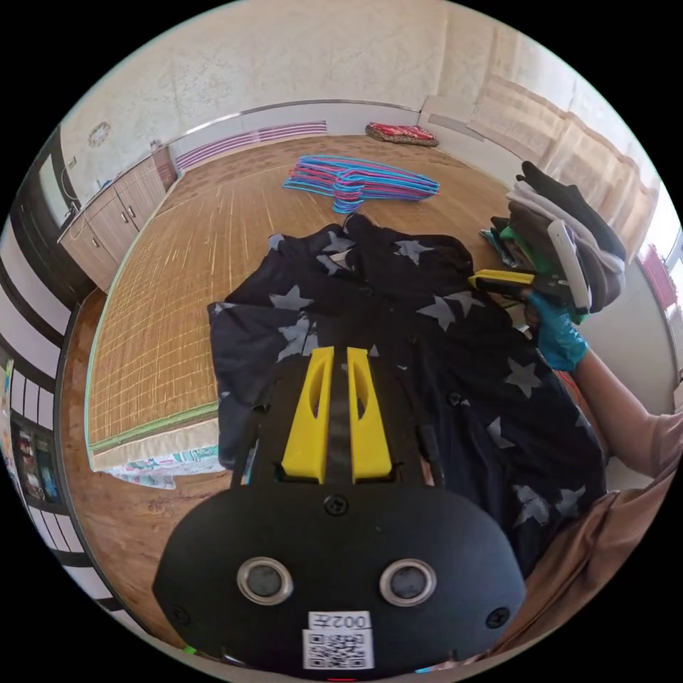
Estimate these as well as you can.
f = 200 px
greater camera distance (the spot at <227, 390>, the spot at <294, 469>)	spot at <227, 390>
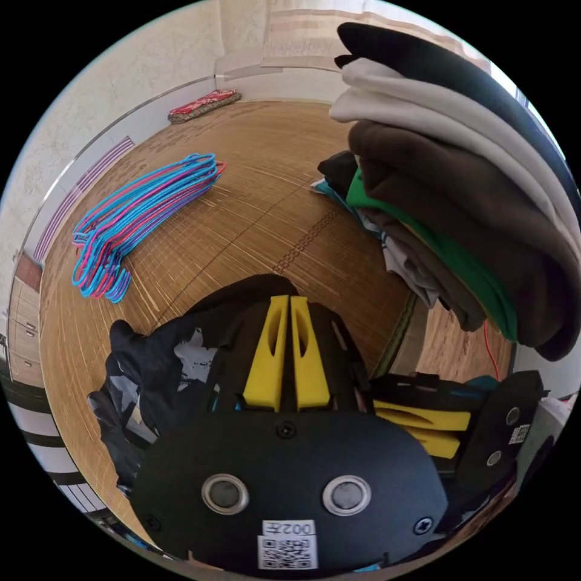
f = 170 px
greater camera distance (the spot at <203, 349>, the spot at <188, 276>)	spot at <188, 276>
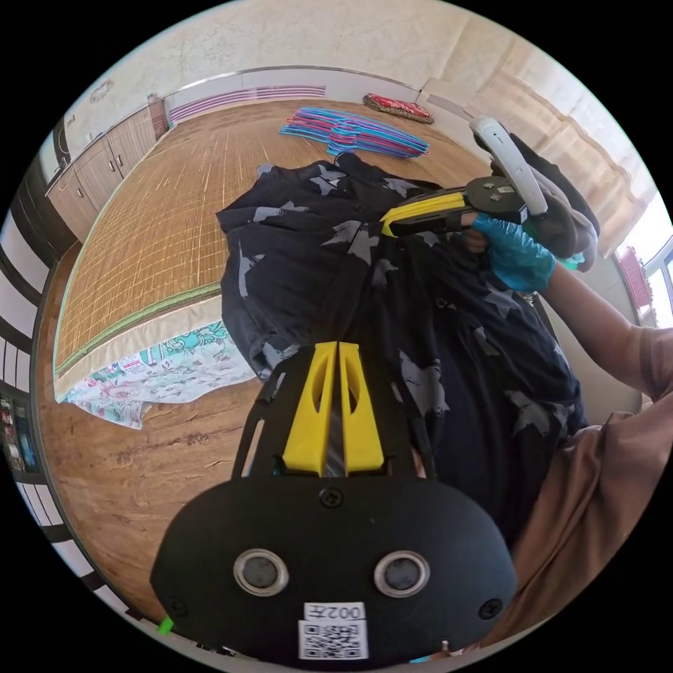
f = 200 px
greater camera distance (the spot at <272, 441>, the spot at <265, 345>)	spot at <265, 345>
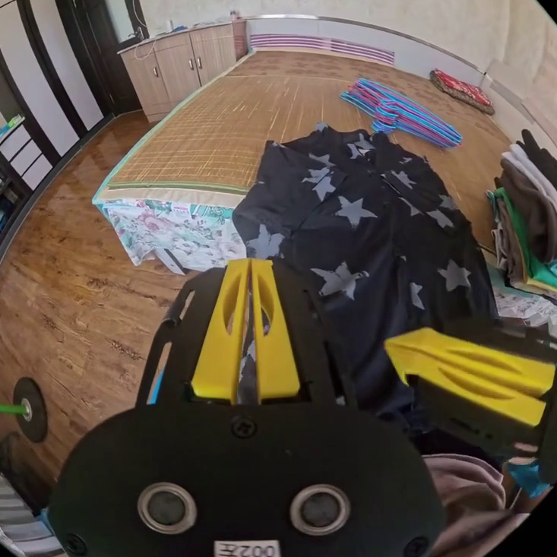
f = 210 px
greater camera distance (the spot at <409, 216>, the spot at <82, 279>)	spot at <82, 279>
